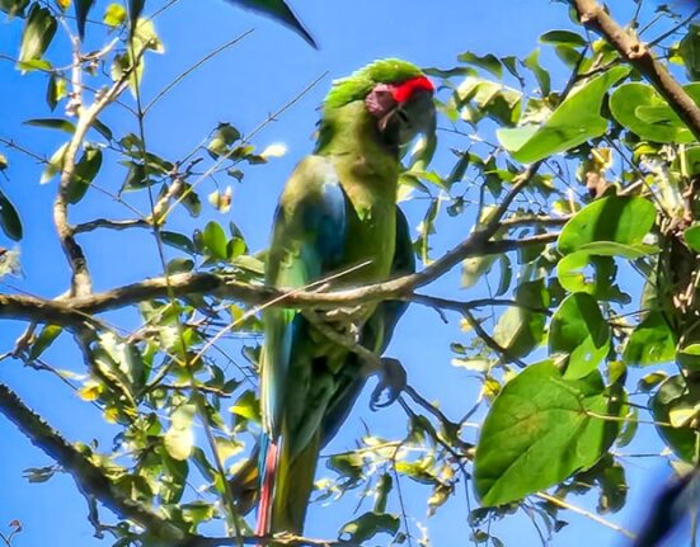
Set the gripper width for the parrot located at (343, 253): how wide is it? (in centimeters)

18.6 centimeters.

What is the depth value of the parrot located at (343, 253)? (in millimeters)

1968 millimeters.

